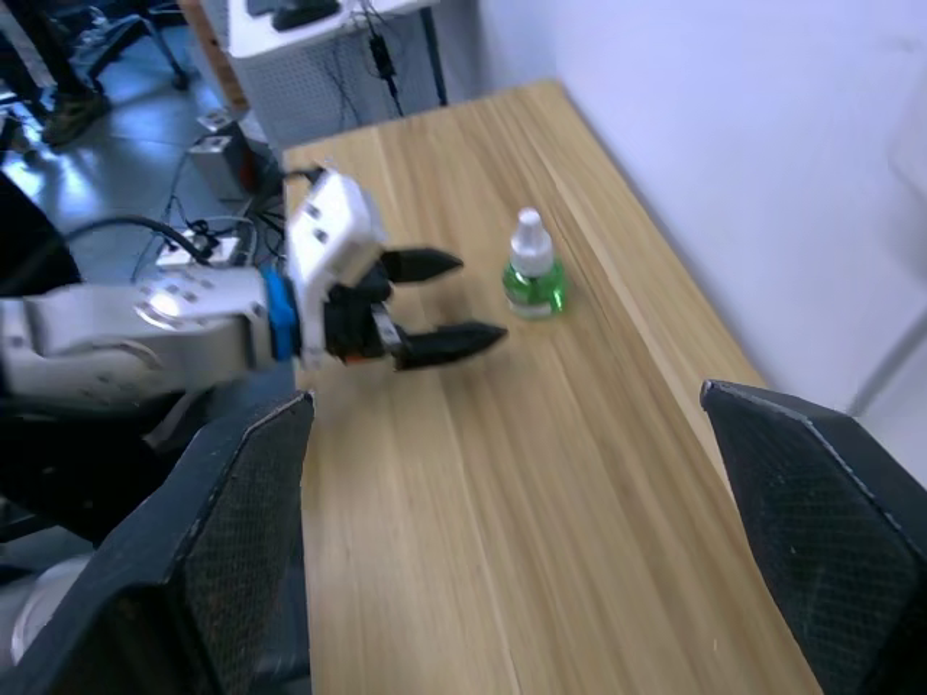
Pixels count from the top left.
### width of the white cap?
A gripper closing on the white cap needs an opening of about 0.027 m.

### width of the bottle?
A gripper closing on the bottle needs an opening of about 0.038 m.

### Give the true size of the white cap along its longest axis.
In the real world, the longest dimension of the white cap is about 0.046 m.

